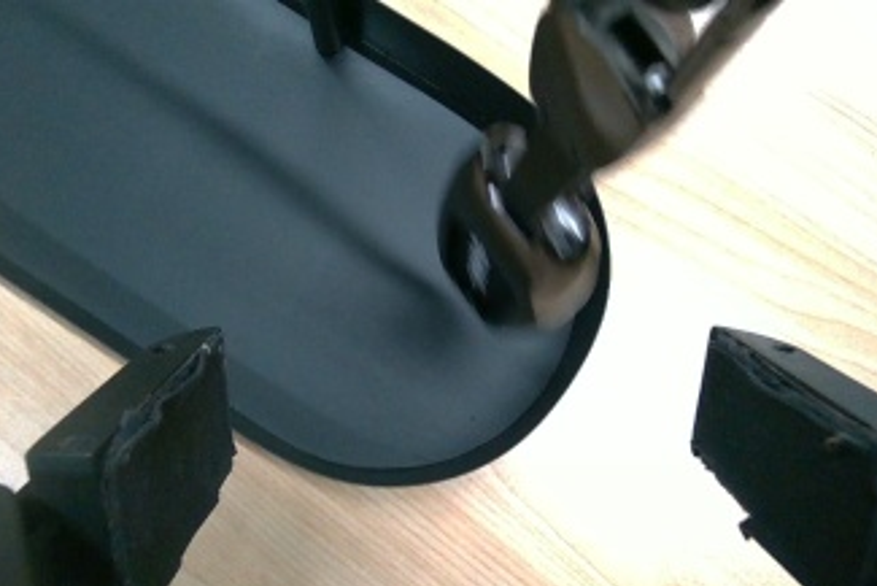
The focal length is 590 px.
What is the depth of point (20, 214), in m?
0.226
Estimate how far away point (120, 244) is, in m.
0.226
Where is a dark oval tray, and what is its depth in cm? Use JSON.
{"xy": [187, 174], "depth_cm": 23.1}
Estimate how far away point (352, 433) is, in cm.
22.2
